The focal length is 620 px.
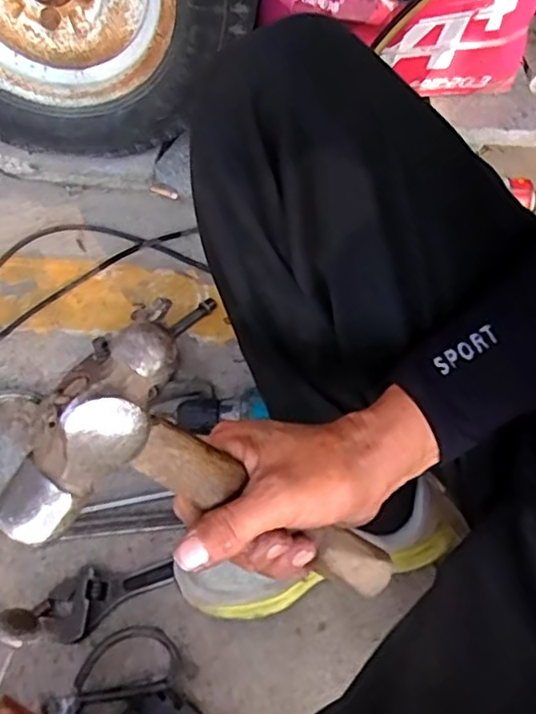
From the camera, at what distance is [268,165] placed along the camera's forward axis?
1.143 feet

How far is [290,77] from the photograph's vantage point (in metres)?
0.336

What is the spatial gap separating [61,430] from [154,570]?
424mm

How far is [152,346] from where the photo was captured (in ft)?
0.925

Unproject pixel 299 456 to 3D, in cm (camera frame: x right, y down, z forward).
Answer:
(1.6, 5.1, 34.2)

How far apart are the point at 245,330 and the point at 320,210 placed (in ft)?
0.511

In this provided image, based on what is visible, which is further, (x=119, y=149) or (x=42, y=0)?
(x=119, y=149)

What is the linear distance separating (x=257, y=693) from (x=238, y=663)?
29 millimetres

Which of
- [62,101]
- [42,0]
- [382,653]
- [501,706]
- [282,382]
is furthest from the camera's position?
[62,101]

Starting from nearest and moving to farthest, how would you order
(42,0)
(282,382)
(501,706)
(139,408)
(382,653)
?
(139,408)
(501,706)
(382,653)
(282,382)
(42,0)

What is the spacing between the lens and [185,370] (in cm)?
76.3

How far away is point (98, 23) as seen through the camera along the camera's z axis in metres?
0.753

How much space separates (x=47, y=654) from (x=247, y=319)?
1.257ft

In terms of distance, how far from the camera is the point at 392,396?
0.374 metres

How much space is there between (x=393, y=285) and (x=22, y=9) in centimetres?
66.7

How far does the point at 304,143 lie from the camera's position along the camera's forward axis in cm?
34.1

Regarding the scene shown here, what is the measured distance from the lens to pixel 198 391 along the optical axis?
746mm

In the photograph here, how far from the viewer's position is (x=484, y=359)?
1.233 feet

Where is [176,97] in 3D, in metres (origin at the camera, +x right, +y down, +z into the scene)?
(-0.124, -0.356, 0.805)

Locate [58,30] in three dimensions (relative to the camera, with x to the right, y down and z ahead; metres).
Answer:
(-0.276, -0.432, 0.757)

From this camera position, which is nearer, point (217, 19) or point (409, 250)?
point (409, 250)

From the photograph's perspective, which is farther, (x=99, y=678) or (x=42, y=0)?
(x=42, y=0)

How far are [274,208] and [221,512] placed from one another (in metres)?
0.172
